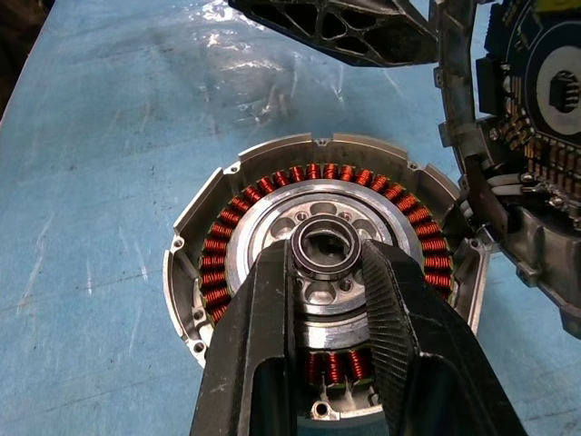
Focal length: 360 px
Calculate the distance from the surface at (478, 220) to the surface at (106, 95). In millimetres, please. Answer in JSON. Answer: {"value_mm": 233}
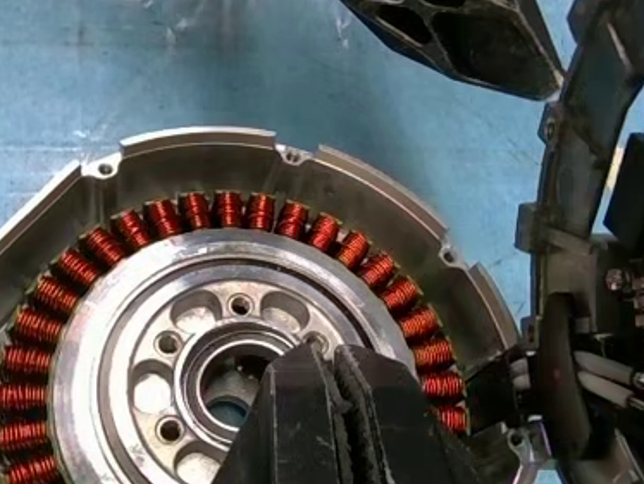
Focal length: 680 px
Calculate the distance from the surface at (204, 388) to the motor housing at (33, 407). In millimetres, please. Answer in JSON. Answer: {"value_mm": 29}
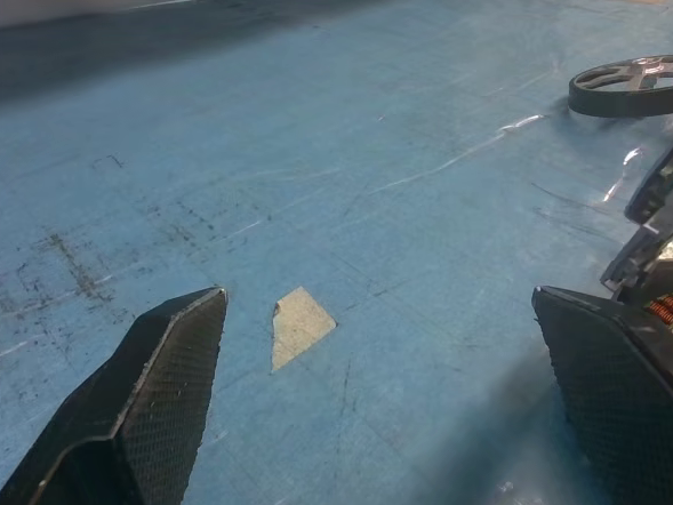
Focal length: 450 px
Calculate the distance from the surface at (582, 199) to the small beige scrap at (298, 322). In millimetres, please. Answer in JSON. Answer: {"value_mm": 157}
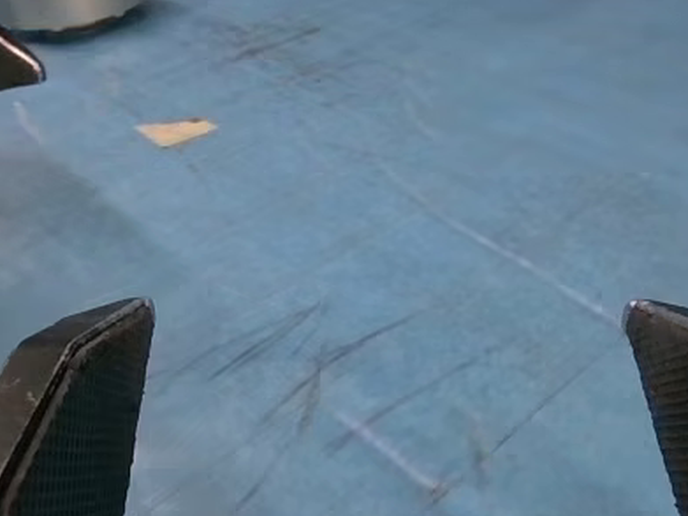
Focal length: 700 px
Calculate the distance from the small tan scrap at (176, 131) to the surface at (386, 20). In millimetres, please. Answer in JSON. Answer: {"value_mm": 136}
